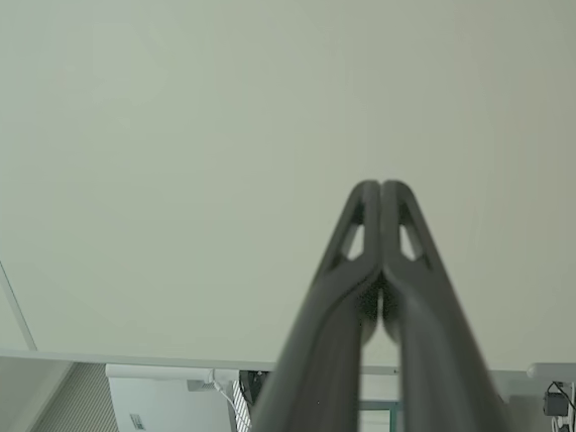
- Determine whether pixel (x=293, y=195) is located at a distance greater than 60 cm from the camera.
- yes
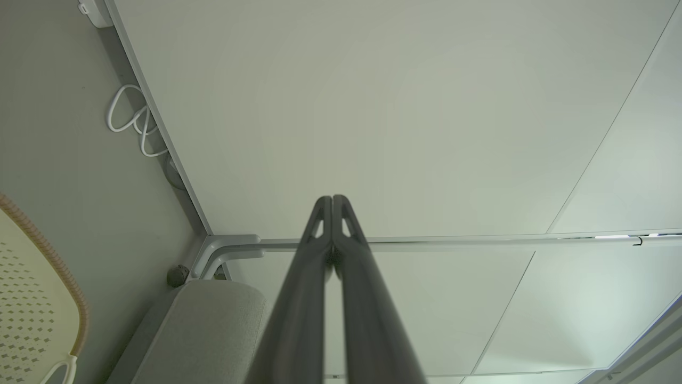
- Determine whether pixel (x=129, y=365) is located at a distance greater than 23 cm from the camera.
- yes
